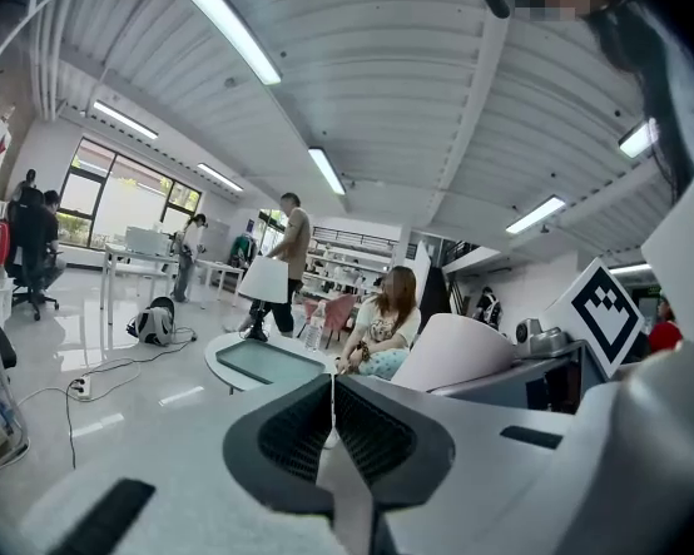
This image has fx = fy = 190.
Input: Distance of the spot at (406, 114) from the lens?
[a] 1.65 metres
[b] 0.83 metres
[c] 3.27 metres
[d] 6.46 metres
Output: a
Input: For this image, determine the depth of the spot at (202, 391).
[a] 1.04 metres
[b] 2.11 metres
[c] 0.51 metres
Output: a
Input: How far into the scene is the spot at (322, 182), counting from the camera?
[a] 2.07 metres
[b] 3.60 metres
Output: b
Input: Q: distance between the spot at (341, 204) and the spot at (480, 281)?
[a] 9.30 metres
[b] 5.27 metres
Output: b
Input: Find the distance between the spot at (371, 228) and the camera.
[a] 5.13 metres
[b] 10.60 metres
Output: a
Input: depth of the spot at (341, 204)
[a] 11.00 metres
[b] 6.73 metres
[c] 4.11 metres
[d] 17.99 metres
Output: c
